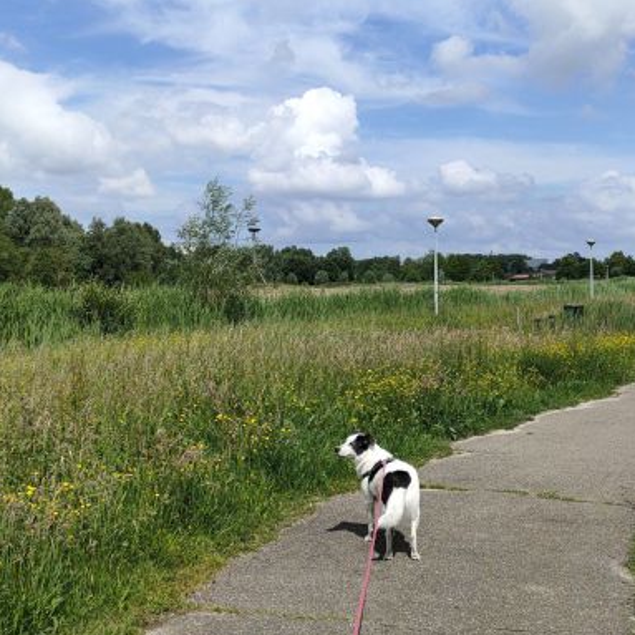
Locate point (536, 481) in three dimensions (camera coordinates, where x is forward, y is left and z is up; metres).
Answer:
(7.51, -2.16, -1.62)

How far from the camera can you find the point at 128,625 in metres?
4.21

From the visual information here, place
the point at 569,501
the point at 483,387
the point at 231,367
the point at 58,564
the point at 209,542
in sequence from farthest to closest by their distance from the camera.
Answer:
1. the point at 483,387
2. the point at 231,367
3. the point at 569,501
4. the point at 209,542
5. the point at 58,564

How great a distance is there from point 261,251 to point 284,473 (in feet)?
47.9

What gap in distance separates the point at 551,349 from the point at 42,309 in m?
10.2

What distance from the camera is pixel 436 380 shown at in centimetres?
1071

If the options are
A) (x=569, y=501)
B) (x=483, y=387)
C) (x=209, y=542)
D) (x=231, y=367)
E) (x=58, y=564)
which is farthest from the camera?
(x=483, y=387)

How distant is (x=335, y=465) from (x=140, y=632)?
141 inches

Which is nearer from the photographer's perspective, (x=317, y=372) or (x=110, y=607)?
(x=110, y=607)

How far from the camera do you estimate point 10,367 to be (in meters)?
8.36

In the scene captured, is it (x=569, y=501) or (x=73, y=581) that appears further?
(x=569, y=501)

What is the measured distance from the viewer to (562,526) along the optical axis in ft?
20.1

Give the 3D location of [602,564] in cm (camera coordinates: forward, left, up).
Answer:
(526, -198, -172)

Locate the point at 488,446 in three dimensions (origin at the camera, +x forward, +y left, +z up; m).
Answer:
(9.19, -2.05, -1.55)

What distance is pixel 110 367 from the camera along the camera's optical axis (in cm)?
843

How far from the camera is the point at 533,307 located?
24339 mm

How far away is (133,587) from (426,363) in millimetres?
7294

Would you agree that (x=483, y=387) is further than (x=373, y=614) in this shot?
Yes

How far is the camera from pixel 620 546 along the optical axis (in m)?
5.63

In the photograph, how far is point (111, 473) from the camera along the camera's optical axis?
5526 millimetres

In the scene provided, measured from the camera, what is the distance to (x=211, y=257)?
2043 cm

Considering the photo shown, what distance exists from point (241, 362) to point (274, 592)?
490 cm

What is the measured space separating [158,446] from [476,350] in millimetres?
8100
